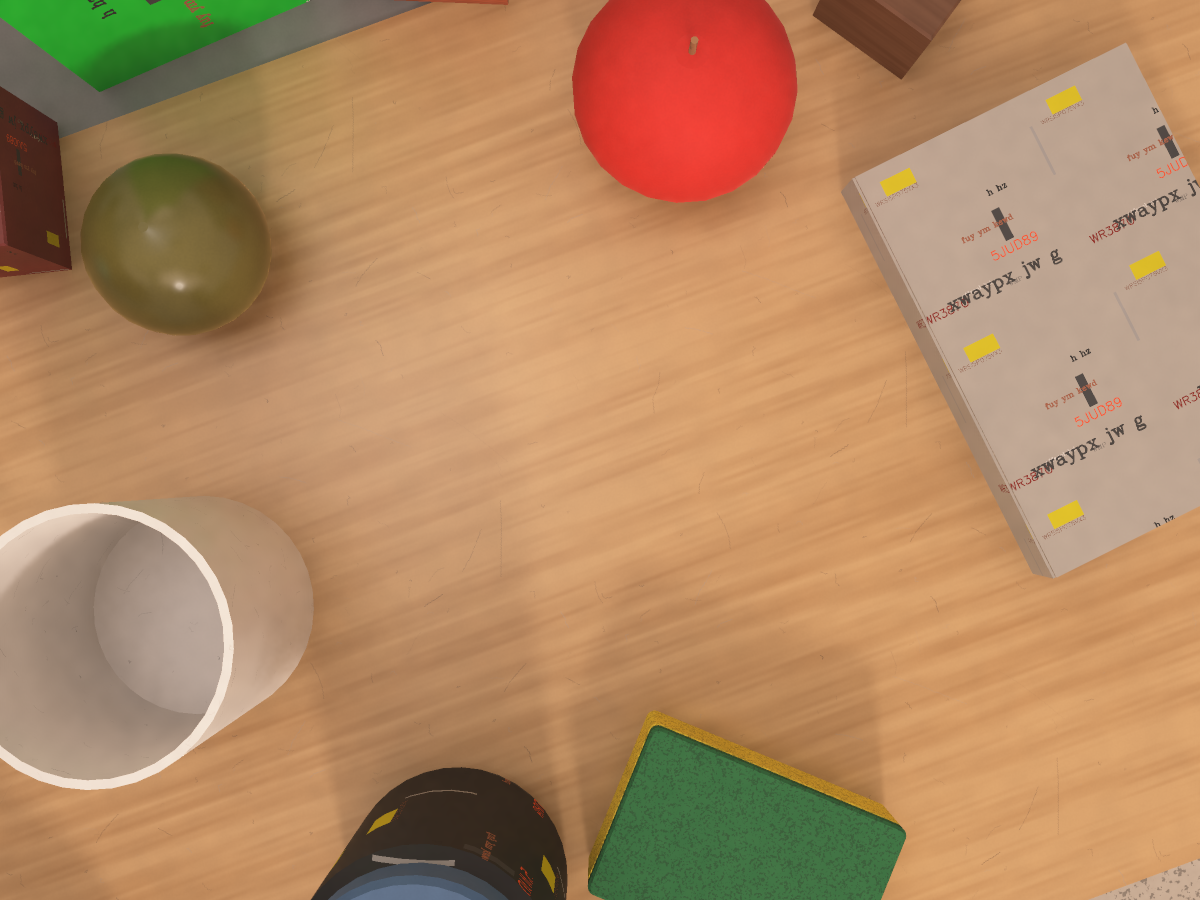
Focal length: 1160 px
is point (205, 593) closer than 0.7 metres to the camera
Yes.
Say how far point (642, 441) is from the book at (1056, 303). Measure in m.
0.167 metres.
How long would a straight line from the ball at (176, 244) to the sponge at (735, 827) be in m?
0.289 metres.
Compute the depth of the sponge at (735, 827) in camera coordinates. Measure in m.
0.428 metres.
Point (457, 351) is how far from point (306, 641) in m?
0.130 metres.
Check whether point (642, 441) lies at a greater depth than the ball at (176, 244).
Yes.
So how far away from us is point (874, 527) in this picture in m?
0.463 metres.
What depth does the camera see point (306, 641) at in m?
0.459 metres.
